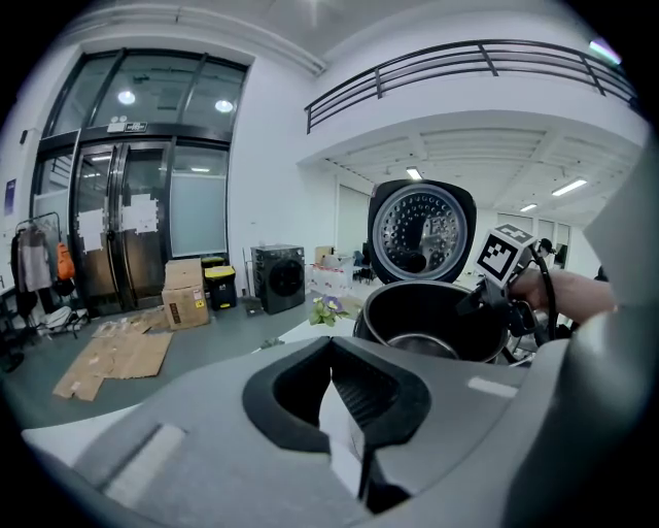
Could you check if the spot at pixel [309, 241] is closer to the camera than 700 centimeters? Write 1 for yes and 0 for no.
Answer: 1
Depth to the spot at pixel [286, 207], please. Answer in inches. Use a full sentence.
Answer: The camera sees the spot at pixel [286, 207] at a depth of 106.1 inches.
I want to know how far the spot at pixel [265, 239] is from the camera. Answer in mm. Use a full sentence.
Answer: The distance between the lens and the spot at pixel [265, 239] is 2524 millimeters.
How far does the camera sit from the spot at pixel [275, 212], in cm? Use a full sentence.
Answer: Seen from the camera, the spot at pixel [275, 212] lies at a depth of 255.8 centimeters.
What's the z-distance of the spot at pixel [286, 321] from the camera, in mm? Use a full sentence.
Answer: The distance between the lens and the spot at pixel [286, 321] is 1852 millimeters.
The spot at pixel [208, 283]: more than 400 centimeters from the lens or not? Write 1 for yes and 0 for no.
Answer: 0
